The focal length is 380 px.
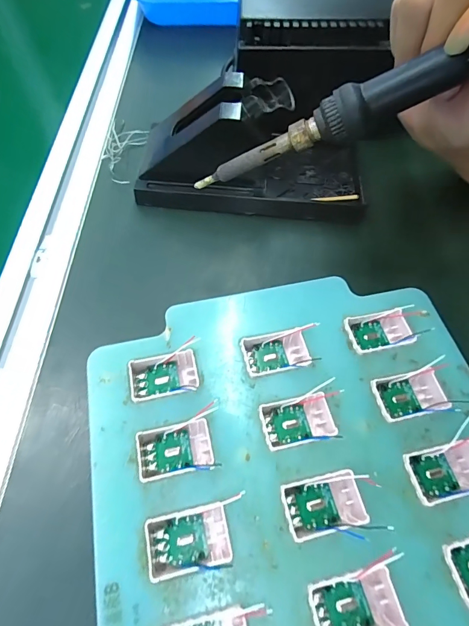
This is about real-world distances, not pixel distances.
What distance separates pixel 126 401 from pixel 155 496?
40mm

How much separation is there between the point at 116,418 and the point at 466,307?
211 millimetres

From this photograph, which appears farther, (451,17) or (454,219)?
(454,219)

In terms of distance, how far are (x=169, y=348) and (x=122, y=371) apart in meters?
0.02

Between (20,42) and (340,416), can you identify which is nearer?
(340,416)

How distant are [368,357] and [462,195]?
6.37 inches

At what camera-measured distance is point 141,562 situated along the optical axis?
0.499 ft

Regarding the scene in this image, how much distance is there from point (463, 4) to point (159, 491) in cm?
21.8

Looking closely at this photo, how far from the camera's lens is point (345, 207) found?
0.832 ft

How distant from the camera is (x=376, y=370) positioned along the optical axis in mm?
192

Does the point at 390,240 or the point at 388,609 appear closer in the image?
the point at 388,609

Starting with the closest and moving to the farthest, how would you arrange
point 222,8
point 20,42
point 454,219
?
point 454,219 < point 222,8 < point 20,42

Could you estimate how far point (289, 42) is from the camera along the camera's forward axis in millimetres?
232

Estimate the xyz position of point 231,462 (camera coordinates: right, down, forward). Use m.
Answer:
(-0.002, 0.062, 0.170)

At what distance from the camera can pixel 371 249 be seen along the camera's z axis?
252 mm

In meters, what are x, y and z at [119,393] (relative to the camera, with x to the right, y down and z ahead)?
(-0.053, 0.036, 0.177)

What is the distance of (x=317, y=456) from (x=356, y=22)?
257 mm

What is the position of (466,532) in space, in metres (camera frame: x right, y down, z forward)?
(0.090, 0.084, 0.168)

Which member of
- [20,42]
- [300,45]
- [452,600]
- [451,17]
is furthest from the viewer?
[20,42]

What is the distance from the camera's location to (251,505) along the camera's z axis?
16.4cm

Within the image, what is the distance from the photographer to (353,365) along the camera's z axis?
0.631ft

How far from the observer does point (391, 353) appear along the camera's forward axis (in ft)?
0.65

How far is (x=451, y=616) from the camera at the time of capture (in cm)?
15.6
